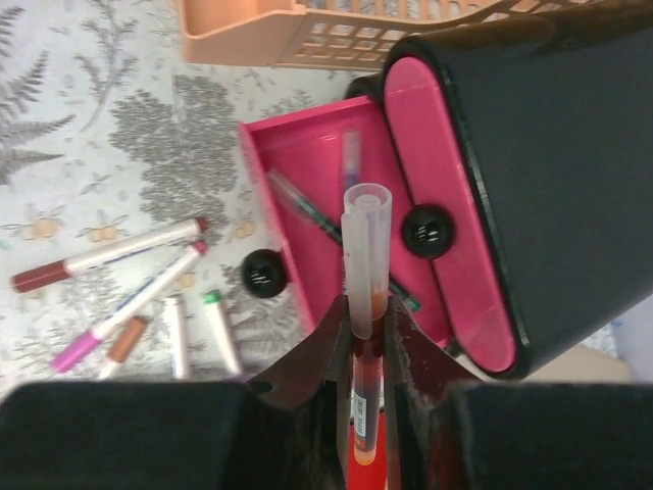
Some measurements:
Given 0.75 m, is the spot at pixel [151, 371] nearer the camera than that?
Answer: yes
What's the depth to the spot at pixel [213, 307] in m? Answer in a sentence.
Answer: In camera coordinates, the spot at pixel [213, 307] has a depth of 0.334 m.
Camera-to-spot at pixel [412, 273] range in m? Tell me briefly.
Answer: The spot at pixel [412, 273] sits 0.313 m from the camera.
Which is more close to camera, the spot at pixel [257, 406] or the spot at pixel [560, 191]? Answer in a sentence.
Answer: Of the spot at pixel [560, 191] and the spot at pixel [257, 406], the one nearer the lens is the spot at pixel [257, 406].
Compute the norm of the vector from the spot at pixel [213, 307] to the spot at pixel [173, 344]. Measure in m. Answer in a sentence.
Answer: Measured in 3D, the distance from the spot at pixel [213, 307] to the spot at pixel [173, 344] is 0.037 m.
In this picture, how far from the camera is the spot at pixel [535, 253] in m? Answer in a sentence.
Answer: From where the picture was taken, the spot at pixel [535, 253] is about 0.218 m away.
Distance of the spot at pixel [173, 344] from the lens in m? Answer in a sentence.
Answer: Seen from the camera, the spot at pixel [173, 344] lies at a depth of 0.325 m.
